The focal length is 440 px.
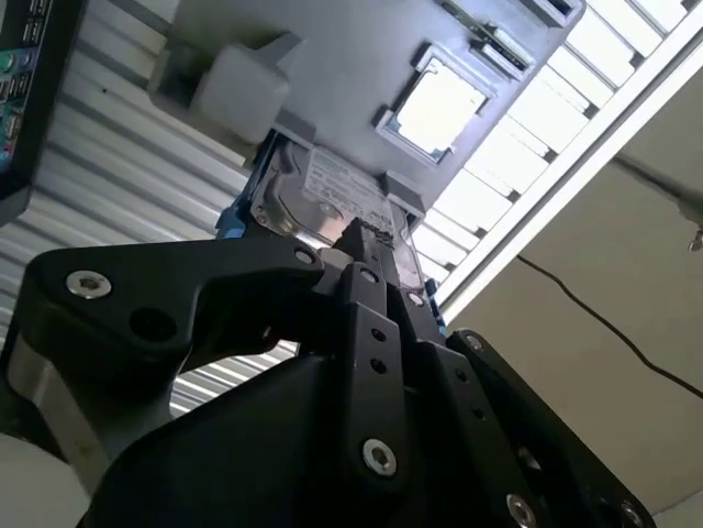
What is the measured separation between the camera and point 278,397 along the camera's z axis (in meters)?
0.076

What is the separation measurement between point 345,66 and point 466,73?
0.267 ft

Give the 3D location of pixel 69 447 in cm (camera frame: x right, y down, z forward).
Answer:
(-4.4, 2.9, 6.7)

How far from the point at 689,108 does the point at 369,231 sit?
1.256m

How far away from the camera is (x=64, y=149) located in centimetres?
34.5

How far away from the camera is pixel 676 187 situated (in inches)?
20.30

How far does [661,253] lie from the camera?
1259 mm

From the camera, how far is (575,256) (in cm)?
127.1

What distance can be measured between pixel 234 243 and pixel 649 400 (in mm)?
2029

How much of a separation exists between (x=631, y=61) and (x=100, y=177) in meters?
0.411

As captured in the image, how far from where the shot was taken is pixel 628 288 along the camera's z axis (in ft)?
4.367

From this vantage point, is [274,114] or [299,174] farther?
[299,174]

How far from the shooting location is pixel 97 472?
0.062 meters

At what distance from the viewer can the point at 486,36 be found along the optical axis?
0.282 m

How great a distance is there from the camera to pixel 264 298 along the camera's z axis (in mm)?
104

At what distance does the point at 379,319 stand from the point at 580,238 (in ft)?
4.315

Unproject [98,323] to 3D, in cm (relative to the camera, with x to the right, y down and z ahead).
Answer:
(-3.8, 0.9, 6.6)

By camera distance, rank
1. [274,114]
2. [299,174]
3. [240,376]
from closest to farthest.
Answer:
[274,114], [299,174], [240,376]

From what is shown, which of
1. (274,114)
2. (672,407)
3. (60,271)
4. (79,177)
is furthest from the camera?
(672,407)

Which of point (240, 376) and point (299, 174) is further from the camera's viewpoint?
point (240, 376)

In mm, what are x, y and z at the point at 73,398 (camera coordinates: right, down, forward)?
(-42, 21, 66)

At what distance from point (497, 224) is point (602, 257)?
1.093 meters

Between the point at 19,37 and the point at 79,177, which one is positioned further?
the point at 79,177
